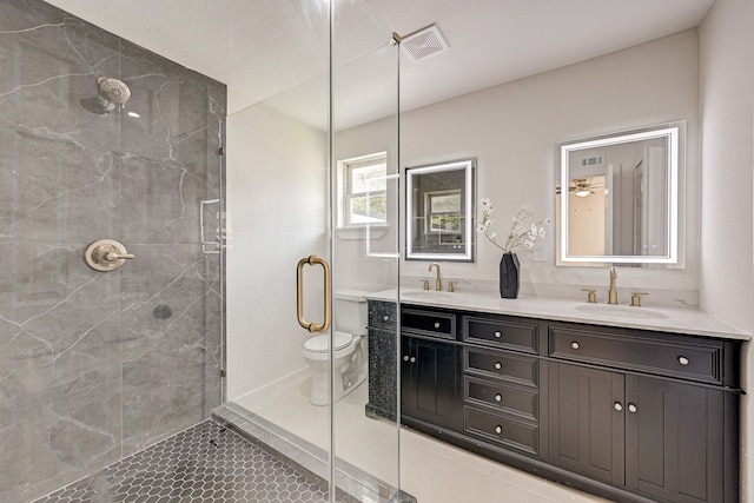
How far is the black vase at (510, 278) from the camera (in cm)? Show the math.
Edges: (509, 252), (509, 299)
Actual span ≈ 30.9 cm
Apparent span = 299 - 252 = 47 px
Focal length ≈ 320 px
Distance = focal length × actual span / apparent span = 320 × 30.9 / 47 = 210.4 cm
